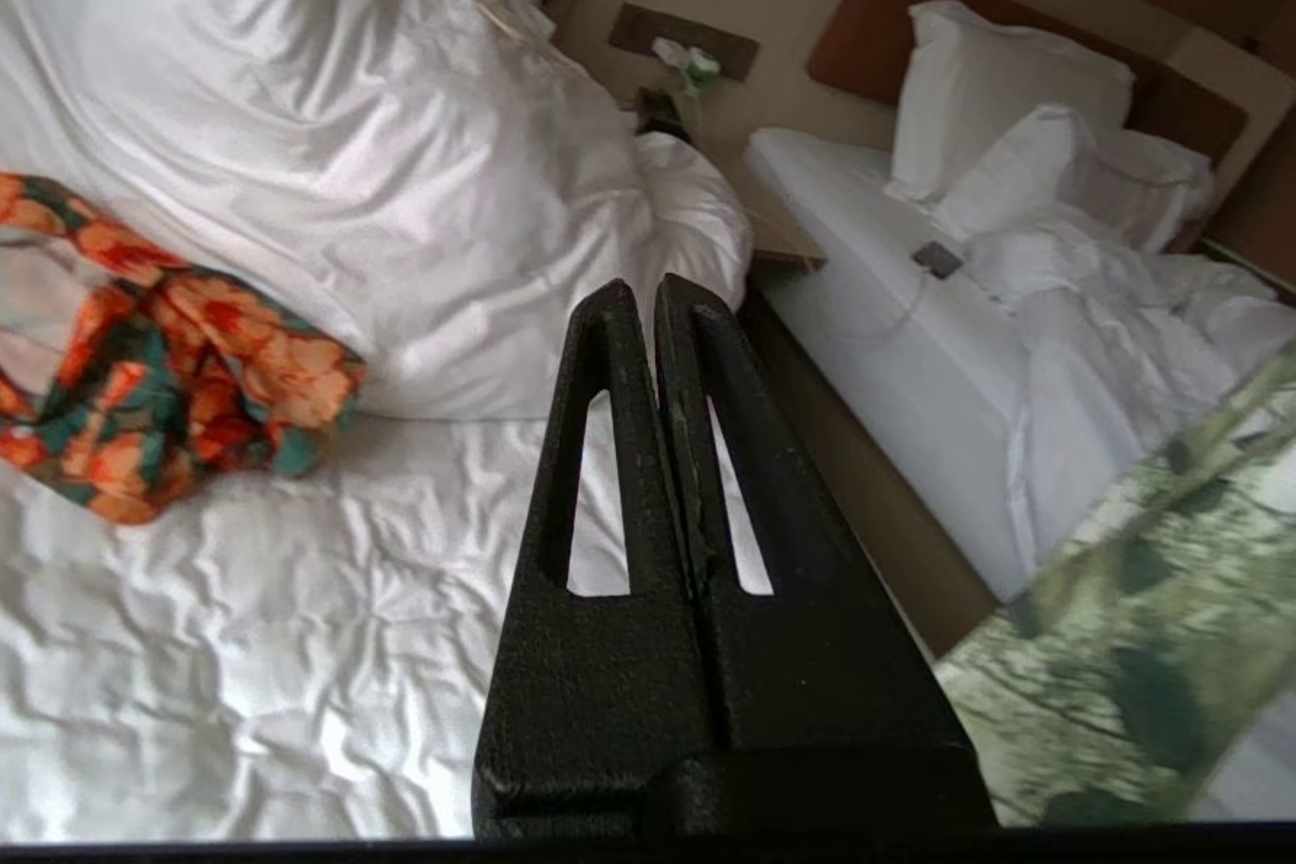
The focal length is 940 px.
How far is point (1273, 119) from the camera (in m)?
2.16
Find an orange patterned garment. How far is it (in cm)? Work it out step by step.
Location: (87, 353)
Edges: (7, 459), (126, 228)
Apparent size = sqrt((126 - 7)^2 + (459 - 228)^2) = 260 px
Actual size: about 20.9 cm
Distance from the camera = focal length * actual size / apparent size = 940 * 20.9 / 260 = 75.6 cm
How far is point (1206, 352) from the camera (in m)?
1.60
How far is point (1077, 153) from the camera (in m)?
1.79
